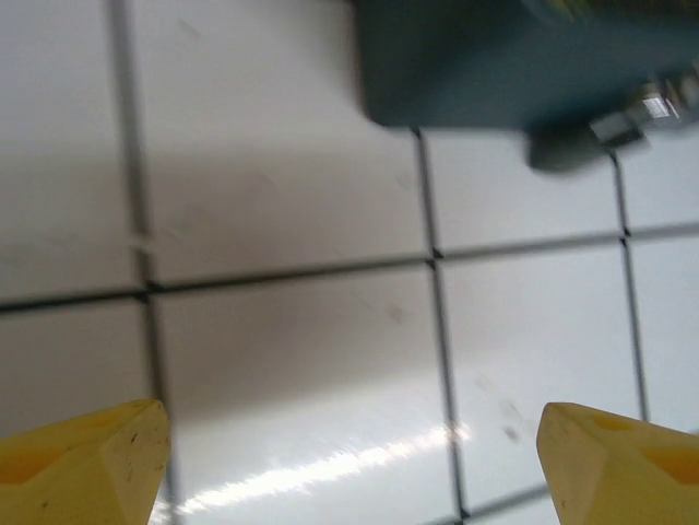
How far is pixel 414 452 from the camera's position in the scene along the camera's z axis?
0.157 meters

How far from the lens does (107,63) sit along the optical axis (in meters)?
0.129

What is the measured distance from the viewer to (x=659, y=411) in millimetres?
199

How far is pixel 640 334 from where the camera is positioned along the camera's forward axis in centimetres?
19.6

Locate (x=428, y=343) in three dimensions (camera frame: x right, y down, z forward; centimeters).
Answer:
(3.0, 2.9, 16.1)

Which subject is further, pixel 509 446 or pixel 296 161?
pixel 509 446

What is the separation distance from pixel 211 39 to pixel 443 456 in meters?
0.167

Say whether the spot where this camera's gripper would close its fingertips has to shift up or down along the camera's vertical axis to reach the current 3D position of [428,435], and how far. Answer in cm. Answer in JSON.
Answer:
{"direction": "down", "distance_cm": 2.9}

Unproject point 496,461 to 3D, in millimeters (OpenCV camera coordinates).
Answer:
(59, 77, 169)

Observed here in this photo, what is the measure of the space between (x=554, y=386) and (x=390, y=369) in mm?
76

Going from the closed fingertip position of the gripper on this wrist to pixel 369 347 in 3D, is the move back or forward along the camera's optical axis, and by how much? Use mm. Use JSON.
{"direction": "forward", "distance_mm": 59}

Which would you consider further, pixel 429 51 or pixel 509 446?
pixel 509 446

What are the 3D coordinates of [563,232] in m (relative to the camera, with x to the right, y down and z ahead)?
(0.092, -0.014, 0.183)

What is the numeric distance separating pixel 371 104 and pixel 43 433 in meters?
0.130

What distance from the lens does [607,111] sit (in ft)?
0.483

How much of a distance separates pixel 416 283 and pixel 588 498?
0.092m

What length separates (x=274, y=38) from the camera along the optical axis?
0.145m

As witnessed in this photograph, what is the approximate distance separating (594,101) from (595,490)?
4.78 inches

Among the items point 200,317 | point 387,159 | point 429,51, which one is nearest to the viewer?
point 429,51

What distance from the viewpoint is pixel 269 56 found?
5.69 inches

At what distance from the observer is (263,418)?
0.140 metres

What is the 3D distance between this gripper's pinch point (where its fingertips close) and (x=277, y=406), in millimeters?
55

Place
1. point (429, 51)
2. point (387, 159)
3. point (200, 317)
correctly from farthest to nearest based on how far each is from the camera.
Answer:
1. point (387, 159)
2. point (200, 317)
3. point (429, 51)

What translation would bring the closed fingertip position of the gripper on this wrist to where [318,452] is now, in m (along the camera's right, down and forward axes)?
(-0.011, 0.029, 0.052)

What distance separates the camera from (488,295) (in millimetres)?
170

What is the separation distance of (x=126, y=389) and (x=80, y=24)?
0.109 meters
